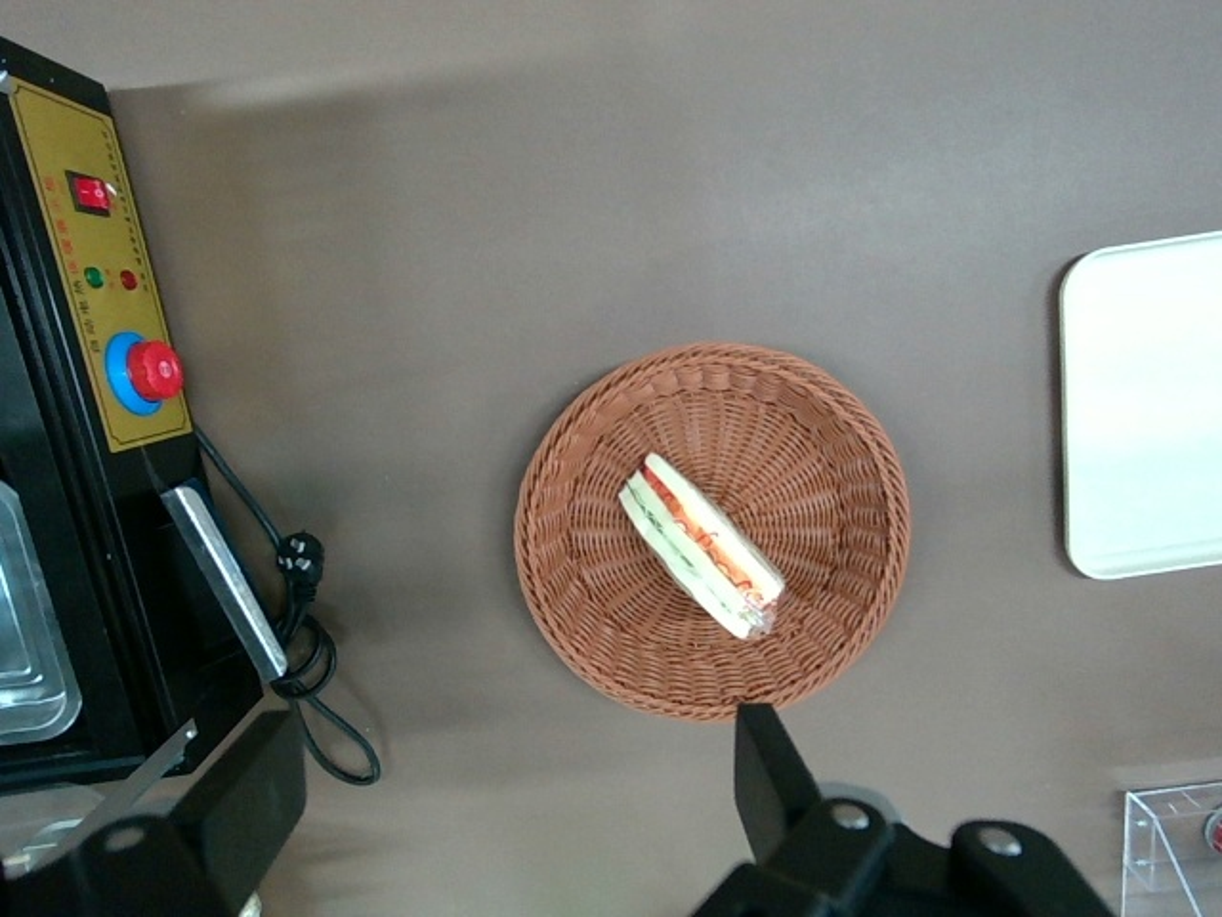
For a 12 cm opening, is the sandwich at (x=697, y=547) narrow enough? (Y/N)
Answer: Y.
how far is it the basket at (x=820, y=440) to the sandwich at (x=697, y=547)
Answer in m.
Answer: Estimated: 0.141 m.
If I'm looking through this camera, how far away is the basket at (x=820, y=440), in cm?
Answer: About 57.6 cm.
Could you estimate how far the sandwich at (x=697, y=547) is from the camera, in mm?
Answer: 514 mm, roughly.
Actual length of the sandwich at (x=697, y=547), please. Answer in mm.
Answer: close to 148 mm
